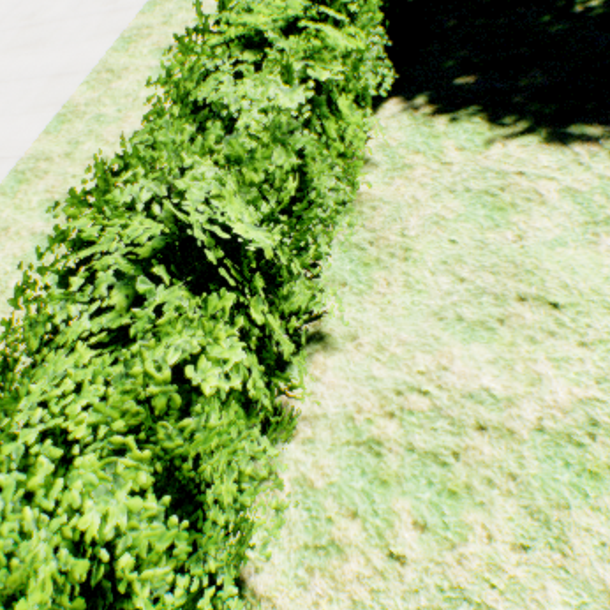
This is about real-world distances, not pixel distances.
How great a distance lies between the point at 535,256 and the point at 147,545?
4.09 m

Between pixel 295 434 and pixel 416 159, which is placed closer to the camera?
pixel 295 434

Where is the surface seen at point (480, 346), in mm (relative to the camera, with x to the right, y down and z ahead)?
(1384, 305, 4871)

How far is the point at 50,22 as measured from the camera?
11909 millimetres

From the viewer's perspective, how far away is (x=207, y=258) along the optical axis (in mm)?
3385

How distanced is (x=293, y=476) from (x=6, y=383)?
2359 millimetres

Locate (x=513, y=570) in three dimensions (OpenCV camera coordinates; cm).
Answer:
(126, 162, 390)

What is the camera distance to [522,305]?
502cm

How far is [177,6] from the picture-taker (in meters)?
10.7

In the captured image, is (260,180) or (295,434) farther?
(295,434)

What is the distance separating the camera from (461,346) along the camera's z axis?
4903mm

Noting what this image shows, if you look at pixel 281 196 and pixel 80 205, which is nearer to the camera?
pixel 80 205

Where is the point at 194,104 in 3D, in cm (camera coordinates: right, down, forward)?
(-97, -176, 472)

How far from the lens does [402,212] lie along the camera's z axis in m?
5.95

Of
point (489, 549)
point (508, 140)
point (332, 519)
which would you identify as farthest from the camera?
point (508, 140)

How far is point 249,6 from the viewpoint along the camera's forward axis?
4969 millimetres

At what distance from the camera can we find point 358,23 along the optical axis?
6.29 meters

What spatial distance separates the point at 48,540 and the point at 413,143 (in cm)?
564

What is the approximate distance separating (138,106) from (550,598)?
26.2 feet

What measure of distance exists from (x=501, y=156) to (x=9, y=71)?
9.92 metres

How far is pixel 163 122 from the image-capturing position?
11.8 ft

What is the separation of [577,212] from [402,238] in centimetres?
154

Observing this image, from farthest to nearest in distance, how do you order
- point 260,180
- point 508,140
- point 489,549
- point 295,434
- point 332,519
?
point 508,140, point 295,434, point 332,519, point 489,549, point 260,180
